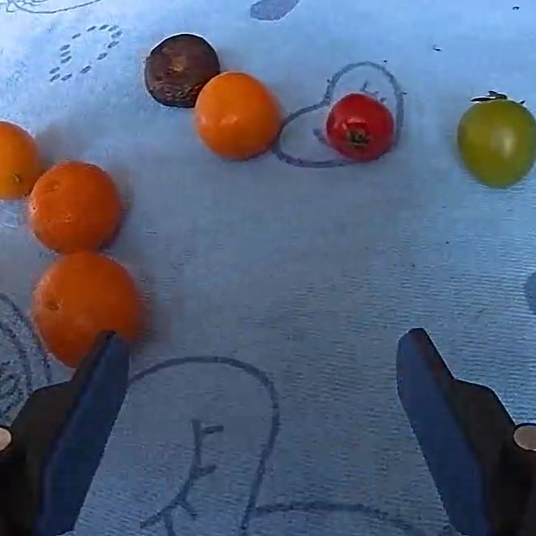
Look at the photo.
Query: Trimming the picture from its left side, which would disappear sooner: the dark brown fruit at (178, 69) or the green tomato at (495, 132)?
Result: the dark brown fruit
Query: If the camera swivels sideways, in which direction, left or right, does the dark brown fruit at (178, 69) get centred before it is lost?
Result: left
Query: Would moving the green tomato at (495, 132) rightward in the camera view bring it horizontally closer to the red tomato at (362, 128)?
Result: no
